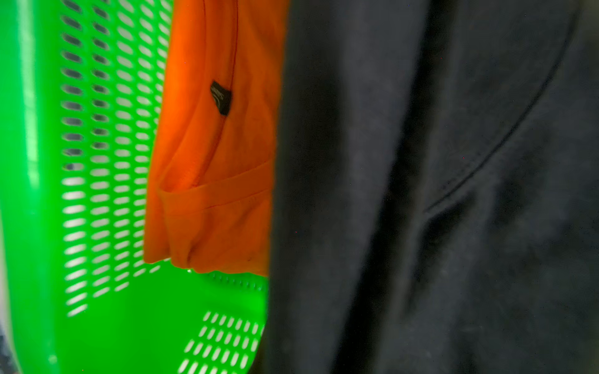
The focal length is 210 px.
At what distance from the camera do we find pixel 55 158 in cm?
11.5

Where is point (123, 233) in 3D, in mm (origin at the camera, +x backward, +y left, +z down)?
(-155, 128, 35)

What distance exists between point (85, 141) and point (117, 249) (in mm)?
73

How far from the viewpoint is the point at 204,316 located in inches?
7.94

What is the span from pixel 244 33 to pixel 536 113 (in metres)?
0.159

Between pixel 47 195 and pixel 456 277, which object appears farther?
pixel 47 195

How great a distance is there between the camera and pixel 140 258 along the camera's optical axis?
0.168 m

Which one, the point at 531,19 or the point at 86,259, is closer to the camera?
the point at 531,19

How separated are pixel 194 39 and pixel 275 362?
188 millimetres

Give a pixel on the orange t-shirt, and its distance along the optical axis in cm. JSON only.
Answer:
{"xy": [211, 194], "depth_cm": 15.5}

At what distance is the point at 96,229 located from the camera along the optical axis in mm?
139

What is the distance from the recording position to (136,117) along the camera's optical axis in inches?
6.06

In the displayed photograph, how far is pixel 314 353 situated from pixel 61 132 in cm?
16.6

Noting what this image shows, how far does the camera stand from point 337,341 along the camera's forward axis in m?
0.082

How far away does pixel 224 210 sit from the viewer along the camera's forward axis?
0.158 meters

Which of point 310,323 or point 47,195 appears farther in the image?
point 47,195

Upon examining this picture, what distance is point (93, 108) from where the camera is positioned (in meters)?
0.132

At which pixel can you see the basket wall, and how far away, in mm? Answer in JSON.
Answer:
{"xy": [97, 162], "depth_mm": 138}

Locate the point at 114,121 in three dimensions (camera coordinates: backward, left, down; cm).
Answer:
(-14.3, 12.5, -4.0)
